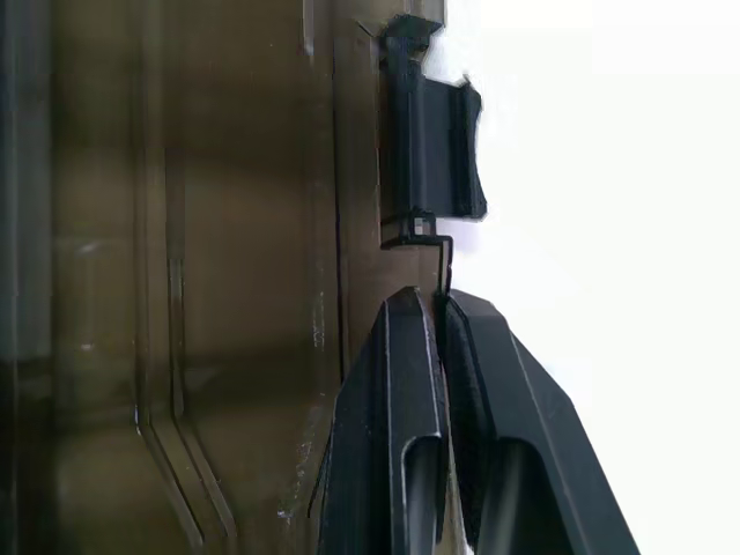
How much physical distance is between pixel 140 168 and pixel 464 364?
0.078 meters

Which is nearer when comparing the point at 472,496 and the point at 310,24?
the point at 472,496

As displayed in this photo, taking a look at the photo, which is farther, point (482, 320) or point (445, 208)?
point (445, 208)

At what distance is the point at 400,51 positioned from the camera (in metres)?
0.109

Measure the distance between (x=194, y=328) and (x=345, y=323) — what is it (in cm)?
3.3

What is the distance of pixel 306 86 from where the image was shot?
113 millimetres

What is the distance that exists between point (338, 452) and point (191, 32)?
0.312 feet

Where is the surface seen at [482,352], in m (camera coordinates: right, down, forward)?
(0.018, 0.012, 0.070)

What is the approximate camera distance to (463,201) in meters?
0.107

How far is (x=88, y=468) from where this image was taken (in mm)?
89

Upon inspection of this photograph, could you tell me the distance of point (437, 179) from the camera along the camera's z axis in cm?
10.3

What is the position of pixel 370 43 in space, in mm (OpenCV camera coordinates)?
(2, -59, 115)

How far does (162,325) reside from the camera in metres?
0.096

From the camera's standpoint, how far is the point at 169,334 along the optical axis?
97 mm

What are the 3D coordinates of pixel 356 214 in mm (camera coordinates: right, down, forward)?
(-2, -15, 111)

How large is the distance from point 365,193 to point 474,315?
46 millimetres

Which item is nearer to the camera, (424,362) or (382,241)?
(424,362)

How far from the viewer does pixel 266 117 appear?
10.9 centimetres

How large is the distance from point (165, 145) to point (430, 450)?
0.273 ft

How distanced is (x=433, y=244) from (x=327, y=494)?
0.063 m

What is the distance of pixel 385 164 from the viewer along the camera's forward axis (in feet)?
0.344
